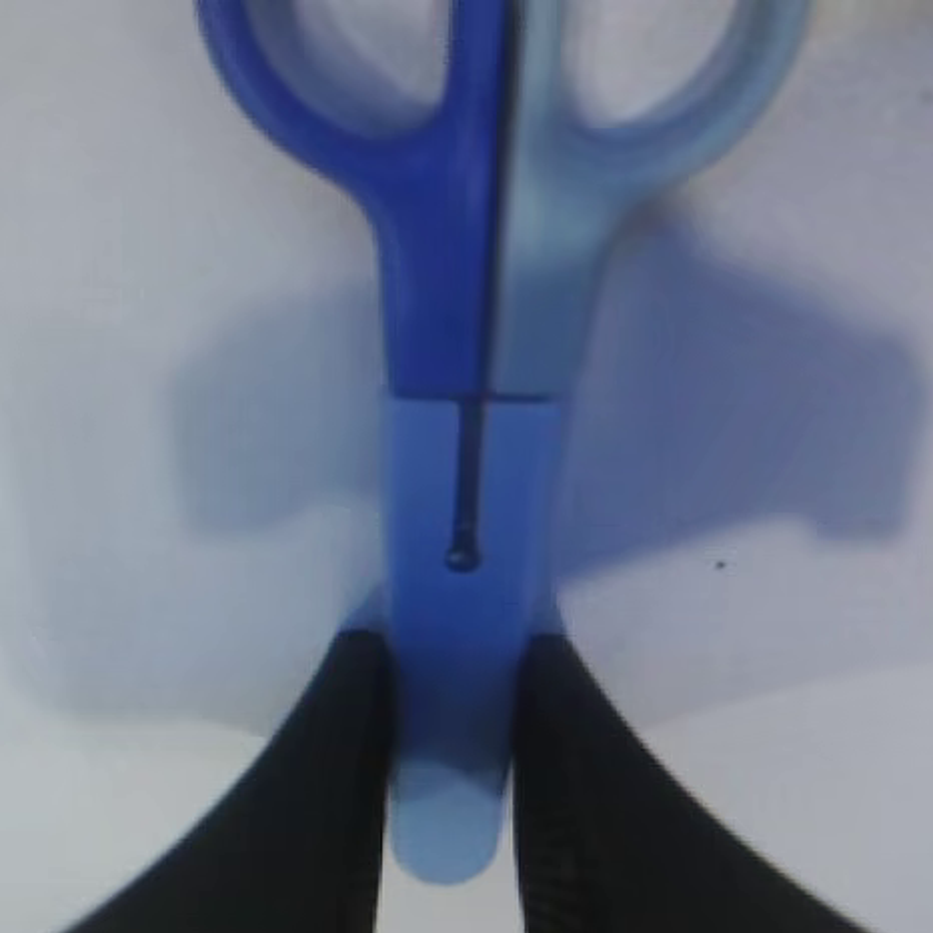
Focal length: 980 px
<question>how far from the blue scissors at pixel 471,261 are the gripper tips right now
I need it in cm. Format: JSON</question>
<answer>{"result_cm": 5.7}</answer>
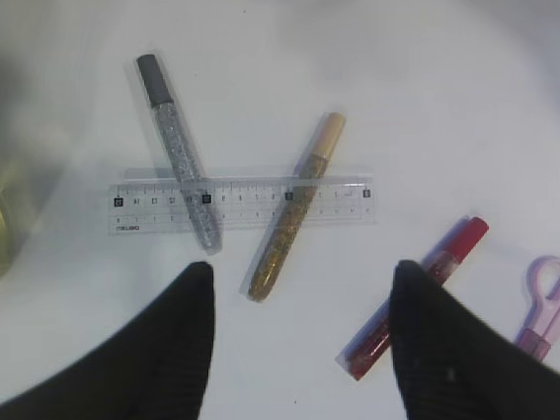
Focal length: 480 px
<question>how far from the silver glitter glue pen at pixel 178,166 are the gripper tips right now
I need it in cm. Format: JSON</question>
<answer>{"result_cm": 19.7}</answer>
